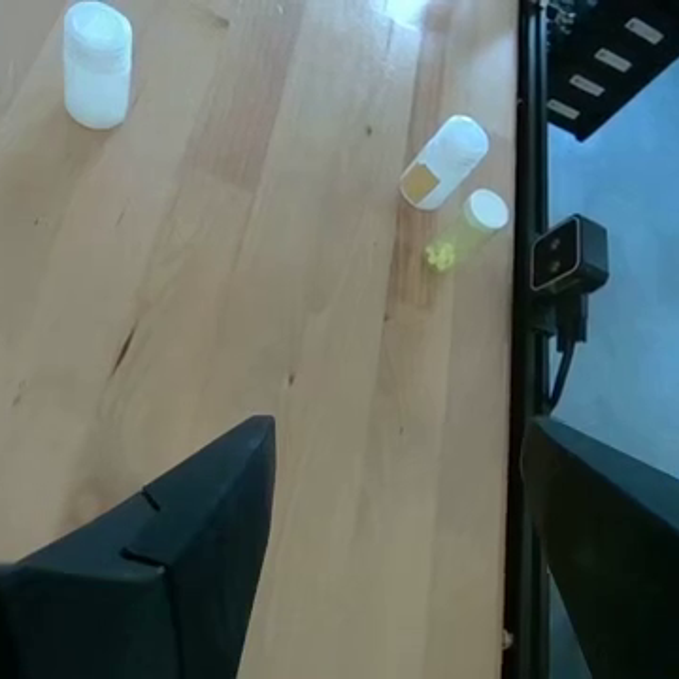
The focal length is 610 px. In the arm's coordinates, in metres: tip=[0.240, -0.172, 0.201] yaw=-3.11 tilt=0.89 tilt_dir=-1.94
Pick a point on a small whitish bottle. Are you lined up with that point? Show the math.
Small whitish bottle: at (455, 149)
Going straight down, the gripper lands at: (168, 567)
Error right in the picture: about 0.132 m
Error up in the picture: about 0.241 m
Picture right, in the arm's axes = (cos(yaw), sin(yaw)) = (cos(-3.11), sin(-3.11)) = (-1.000, -0.032)
Picture up, in the arm's axes = (-sin(yaw), cos(yaw)) = (0.032, -1.000)
Move = error right * picture right + error up * picture up = 0.132 * (-1.000, -0.032) + 0.241 * (0.032, -1.000) = (-0.124, -0.245) m
New position = tip + move = (0.240, -0.172) + (-0.124, -0.245) = (0.116, -0.417) m
Distance to move = sqrt((-0.124)^2 + (-0.245)^2) = 0.275 m
Lined up (within 0.02 m)? 0.275 >= 0.02, so no
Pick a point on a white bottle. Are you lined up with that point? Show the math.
White bottle: at (99, 36)
Going straight down, the gripper lands at: (168, 567)
Error right in the picture: about -0.076 m
Error up in the picture: about 0.235 m
Picture right, in the arm's axes = (cos(yaw), sin(yaw)) = (cos(-3.11), sin(-3.11)) = (-1.000, -0.032)
Picture up, in the arm's axes = (-sin(yaw), cos(yaw)) = (0.032, -1.000)
Move = error right * picture right + error up * picture up = -0.076 * (-1.000, -0.032) + 0.235 * (0.032, -1.000) = (0.084, -0.233) m
New position = tip + move = (0.240, -0.172) + (0.084, -0.233) = (0.324, -0.405) m
Distance to move = sqrt(0.084^2 + (-0.233)^2) = 0.248 m
Lined up (within 0.02 m)? 0.248 >= 0.02, so no
